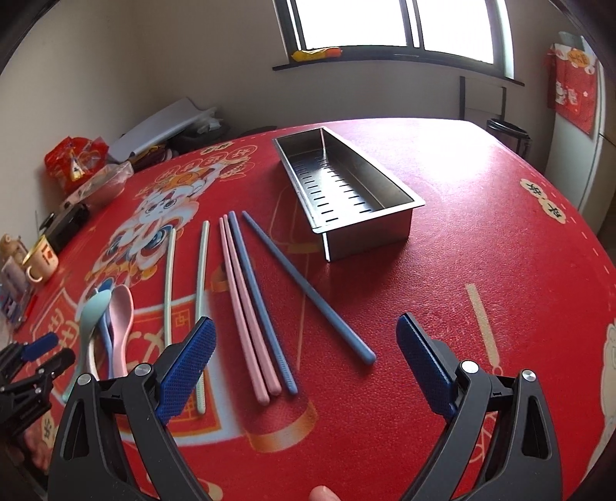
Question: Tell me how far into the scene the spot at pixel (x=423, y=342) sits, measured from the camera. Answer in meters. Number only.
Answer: 0.083

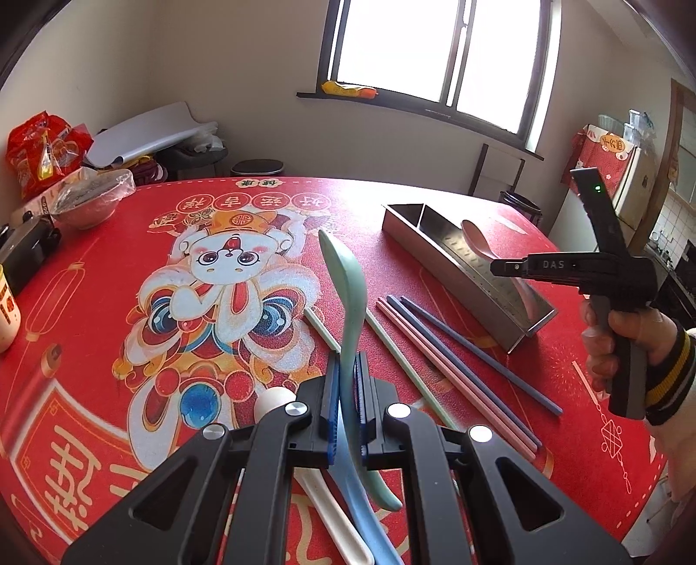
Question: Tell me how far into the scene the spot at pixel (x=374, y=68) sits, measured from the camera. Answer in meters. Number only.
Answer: 1.010

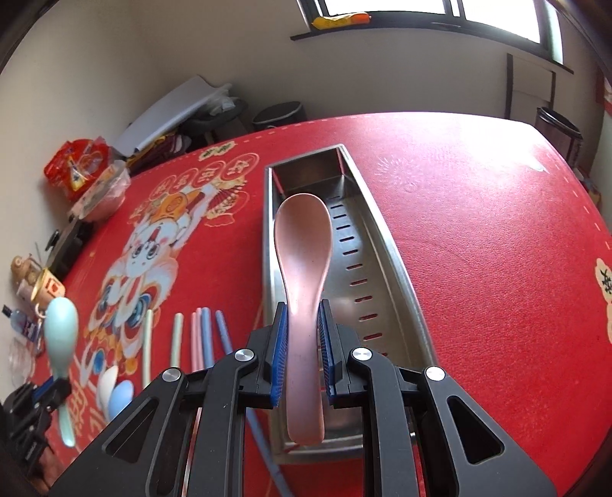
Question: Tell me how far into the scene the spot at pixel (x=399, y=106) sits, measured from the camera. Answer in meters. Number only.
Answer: 0.894

